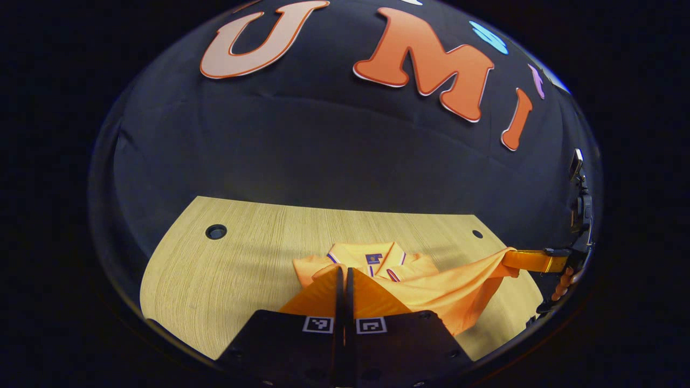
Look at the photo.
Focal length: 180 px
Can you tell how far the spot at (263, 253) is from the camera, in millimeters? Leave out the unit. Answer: 313
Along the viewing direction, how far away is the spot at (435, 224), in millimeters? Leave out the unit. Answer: 530
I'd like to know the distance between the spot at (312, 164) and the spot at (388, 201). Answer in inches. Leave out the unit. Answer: 10.2
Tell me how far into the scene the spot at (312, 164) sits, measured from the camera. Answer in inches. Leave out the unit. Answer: 15.8
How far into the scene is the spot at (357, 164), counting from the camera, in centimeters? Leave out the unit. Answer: 40.9
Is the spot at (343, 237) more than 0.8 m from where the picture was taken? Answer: No
